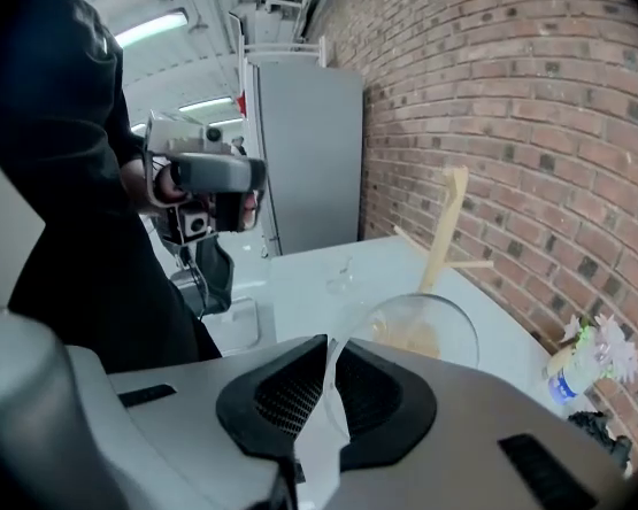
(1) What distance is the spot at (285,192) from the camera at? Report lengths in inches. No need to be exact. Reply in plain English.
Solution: The spot at (285,192) appears at a camera distance of 32 inches.
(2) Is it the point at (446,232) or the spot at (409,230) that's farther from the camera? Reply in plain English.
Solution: Looking at the point at (446,232) and the spot at (409,230), the one further back is the spot at (409,230).
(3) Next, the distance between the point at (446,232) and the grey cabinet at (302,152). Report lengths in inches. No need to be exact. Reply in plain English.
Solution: The real-world distance between the point at (446,232) and the grey cabinet at (302,152) is approximately 30 inches.
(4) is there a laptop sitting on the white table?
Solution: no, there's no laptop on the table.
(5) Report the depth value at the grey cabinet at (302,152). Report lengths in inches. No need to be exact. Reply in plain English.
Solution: The grey cabinet at (302,152) sits 29 inches from the camera.
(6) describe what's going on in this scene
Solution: a white table stands against a brick wall, with a clear round bowl, a wooden stand and some pale flowers on it. a person in dark clothes is on the left holding a mechanical device, and there's a tall grey cabinet-like unit behind. the ceiling has bright strip lights.
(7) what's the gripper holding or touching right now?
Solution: it seems to be touching a thin, whitish, partly see-through piece that sticks up in front of its black pad.
